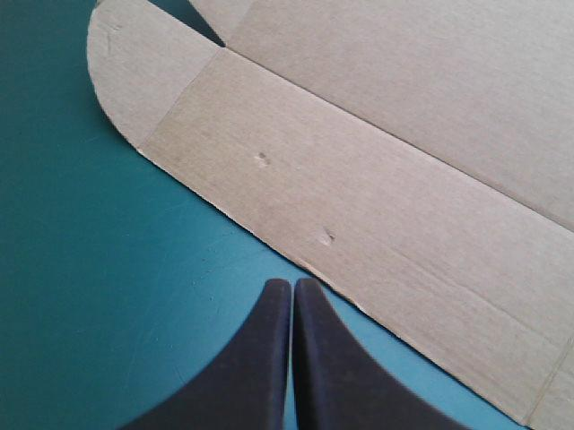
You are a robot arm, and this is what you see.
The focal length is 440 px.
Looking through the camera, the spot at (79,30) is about 14.8 inches away.
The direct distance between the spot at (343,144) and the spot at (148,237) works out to 5.5 inches.
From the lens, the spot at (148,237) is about 10.8 inches away.
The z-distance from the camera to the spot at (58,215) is 11.2 inches.
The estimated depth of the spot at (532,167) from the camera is 11.4 inches.
